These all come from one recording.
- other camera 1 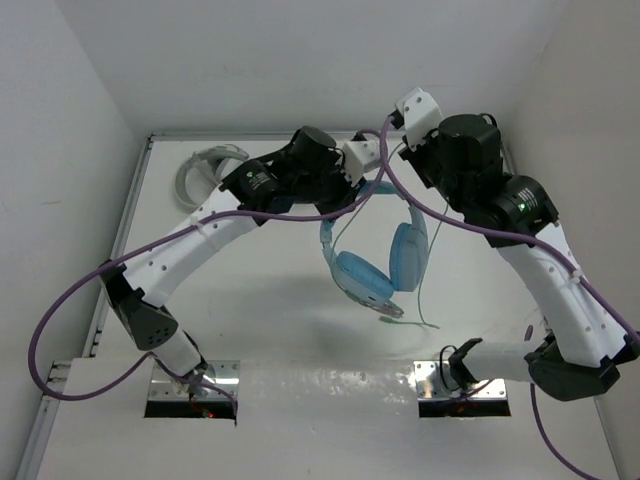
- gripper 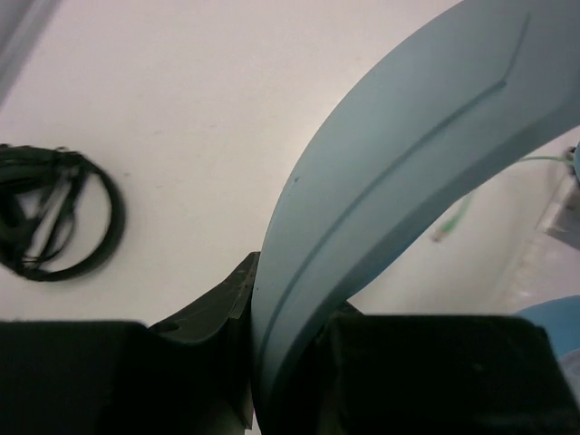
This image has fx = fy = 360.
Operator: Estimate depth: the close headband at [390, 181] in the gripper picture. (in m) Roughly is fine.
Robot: 0.06
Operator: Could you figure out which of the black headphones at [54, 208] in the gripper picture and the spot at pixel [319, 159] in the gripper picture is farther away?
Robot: black headphones at [54, 208] in the gripper picture
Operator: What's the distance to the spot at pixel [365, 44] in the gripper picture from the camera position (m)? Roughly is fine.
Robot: 0.46
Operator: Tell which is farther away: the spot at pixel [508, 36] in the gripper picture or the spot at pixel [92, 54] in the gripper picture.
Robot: spot at pixel [92, 54] in the gripper picture
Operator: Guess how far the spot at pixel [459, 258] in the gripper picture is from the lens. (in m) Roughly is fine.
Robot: 0.44
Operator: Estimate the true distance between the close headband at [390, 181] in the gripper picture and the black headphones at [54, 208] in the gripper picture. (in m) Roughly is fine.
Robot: 0.52
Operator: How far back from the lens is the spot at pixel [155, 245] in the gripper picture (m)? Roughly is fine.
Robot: 0.46
